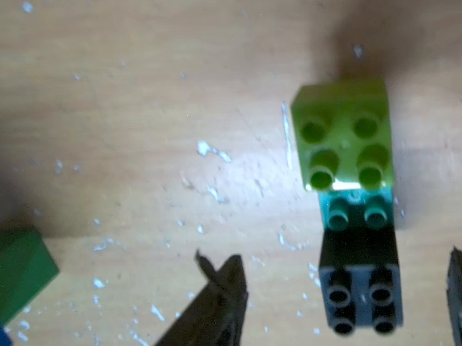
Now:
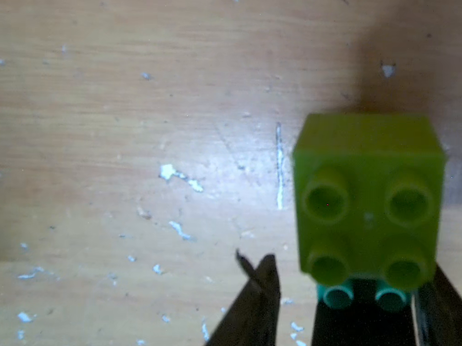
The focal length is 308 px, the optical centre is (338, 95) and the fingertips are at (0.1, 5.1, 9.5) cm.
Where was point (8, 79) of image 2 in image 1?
[83, 90]
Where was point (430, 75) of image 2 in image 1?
[389, 51]
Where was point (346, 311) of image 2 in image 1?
[344, 231]
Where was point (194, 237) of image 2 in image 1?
[227, 200]
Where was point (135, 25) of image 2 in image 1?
[173, 39]
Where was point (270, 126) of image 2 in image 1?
[277, 103]
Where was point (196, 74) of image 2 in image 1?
[219, 70]
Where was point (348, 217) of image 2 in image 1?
[332, 143]
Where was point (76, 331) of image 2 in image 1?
[140, 291]
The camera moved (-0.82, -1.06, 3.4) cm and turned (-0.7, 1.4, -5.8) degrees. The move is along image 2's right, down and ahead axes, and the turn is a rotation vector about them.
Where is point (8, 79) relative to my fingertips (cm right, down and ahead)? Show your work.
Match in image 1: (83, 90)
Lens distortion: small
Without the rotation = (83, 90) rotated by (0.7, -1.4, 5.8) degrees = (72, 59)
Parallax in x = 72 - 8 = 64 px
Pixels from centre = 72 - 338 = -266 px
Depth = (focal length · move right - pixels from centre · move ahead) / parallax = (308 · (-0.82) - (-266) · 3.4) / 64 = (-252.56 - (-904.4)) / 64 = 651.84 / 64 = 10.2 cm
Right of the camera = (x - centre x) · depth / focal length = (8 - 338) · 10.2 / 308 = -10.9 cm
Down from the camera = (y - centre y) · depth / focal length = (79 - 95) · 10.2 / 308 = -0.5 cm
Offset = (right, down, depth) - fingertips = (-10.9, -0.5, 10.2) - (0.1, 5.1, 9.5) = (-11.0, -5.6, 0.7) cm
If I closed now, would that point be between the fingertips? no
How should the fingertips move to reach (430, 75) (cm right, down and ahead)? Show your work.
Match in image 1: (389, 51)
Lens distortion: small
Without the rotation = (389, 51) rotated by (0.7, -1.4, 5.8) degrees = (386, 52)
Parallax in x = 386 - 430 = -44 px
Pixels from centre = 386 - 338 = 48 px
Depth = (focal length · move right - pixels from centre · move ahead) / parallax = (308 · (-0.82) - 48 · 3.4) / (-44) = (-252.56 - 163.2) / (-44) = -415.76 / (-44) = 9.4 cm
Right of the camera = (x - centre x) · depth / focal length = (430 - 338) · 9.4 / 308 = 2.8 cm
Down from the camera = (y - centre y) · depth / focal length = (75 - 95) · 9.4 / 308 = -0.6 cm
Offset = (right, down, depth) - fingertips = (2.8, -0.6, 9.4) - (0.1, 5.1, 9.5) = (2.7, -5.7, -0.1) cm
If I closed now, would that point be between the fingertips? no
